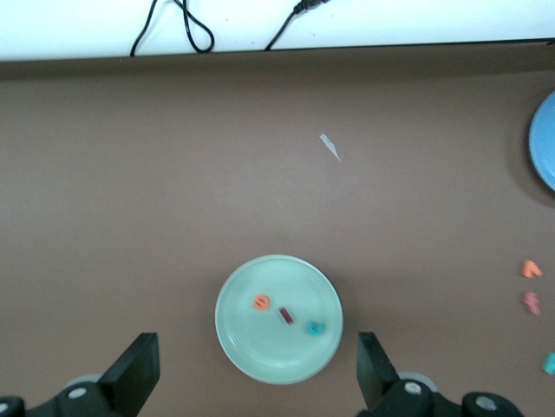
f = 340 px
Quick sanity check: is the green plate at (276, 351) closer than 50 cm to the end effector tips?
yes
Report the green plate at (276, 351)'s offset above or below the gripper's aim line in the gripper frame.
19.2 cm down
